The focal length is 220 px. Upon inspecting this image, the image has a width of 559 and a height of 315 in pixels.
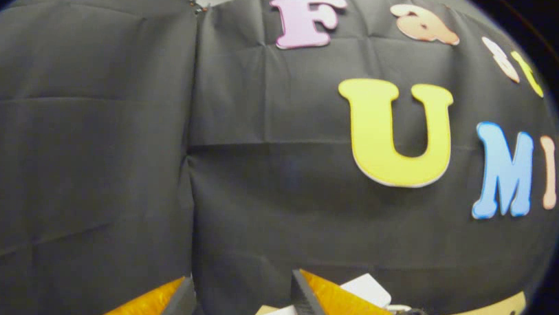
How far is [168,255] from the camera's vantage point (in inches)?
23.87

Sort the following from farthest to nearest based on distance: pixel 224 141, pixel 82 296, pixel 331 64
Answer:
pixel 224 141 → pixel 331 64 → pixel 82 296

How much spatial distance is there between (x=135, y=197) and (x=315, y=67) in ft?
2.34

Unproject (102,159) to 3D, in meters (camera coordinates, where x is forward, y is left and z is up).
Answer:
(0.449, 0.465, 0.010)

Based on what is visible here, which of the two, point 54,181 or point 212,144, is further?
point 212,144

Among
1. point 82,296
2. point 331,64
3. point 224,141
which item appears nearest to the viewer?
point 82,296

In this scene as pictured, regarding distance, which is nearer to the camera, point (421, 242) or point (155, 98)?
point (421, 242)

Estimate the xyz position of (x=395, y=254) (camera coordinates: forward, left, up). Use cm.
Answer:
(53.3, -36.5, -30.2)

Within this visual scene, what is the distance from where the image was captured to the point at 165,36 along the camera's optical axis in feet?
2.16

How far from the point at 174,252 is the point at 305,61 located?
856 millimetres

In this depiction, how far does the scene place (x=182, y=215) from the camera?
2.273 feet

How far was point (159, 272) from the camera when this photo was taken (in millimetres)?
553

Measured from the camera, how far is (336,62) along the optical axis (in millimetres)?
619

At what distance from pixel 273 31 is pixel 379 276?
3.258ft

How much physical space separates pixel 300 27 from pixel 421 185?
0.69m

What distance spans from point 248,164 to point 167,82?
44.8cm

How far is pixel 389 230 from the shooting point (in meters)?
0.55

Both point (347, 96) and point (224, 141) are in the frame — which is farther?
point (224, 141)

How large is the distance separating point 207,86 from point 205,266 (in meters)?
0.79

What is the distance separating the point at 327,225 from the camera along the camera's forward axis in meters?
0.60

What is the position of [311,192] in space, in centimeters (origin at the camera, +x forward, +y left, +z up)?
(61.7, -9.4, -11.0)

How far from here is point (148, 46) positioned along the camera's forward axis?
1.935 ft

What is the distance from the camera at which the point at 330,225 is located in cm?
59.7
